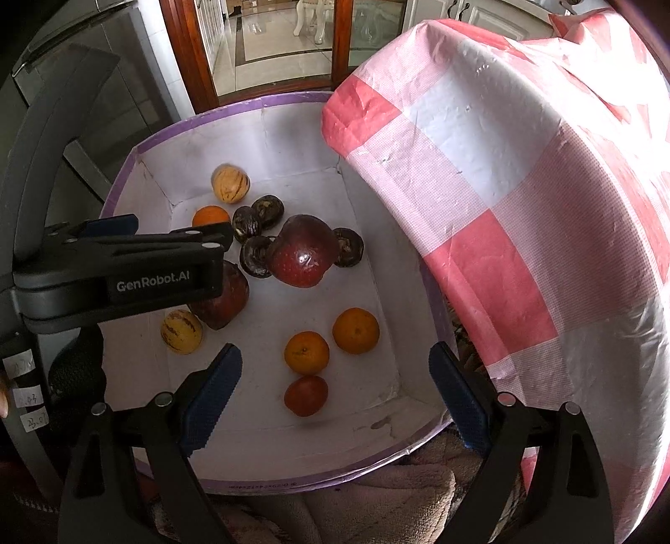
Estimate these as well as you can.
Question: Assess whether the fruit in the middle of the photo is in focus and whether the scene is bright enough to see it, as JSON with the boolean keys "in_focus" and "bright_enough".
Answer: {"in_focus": true, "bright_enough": true}

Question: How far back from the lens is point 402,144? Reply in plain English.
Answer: Point 402,144 is at a depth of 0.097m.

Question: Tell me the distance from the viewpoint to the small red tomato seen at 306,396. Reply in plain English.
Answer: The small red tomato seen at 306,396 sits 0.205m from the camera.

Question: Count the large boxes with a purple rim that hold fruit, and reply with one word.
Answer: One

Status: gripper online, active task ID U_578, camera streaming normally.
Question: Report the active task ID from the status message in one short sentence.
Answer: The active task ID is U_578.

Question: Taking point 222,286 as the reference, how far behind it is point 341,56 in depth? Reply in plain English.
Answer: From the viewpoint, point 341,56 is farther than point 222,286 by approximately 0.916m.

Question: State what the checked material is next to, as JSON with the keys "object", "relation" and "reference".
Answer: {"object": "checked material", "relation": "next to", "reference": "box of fruit"}

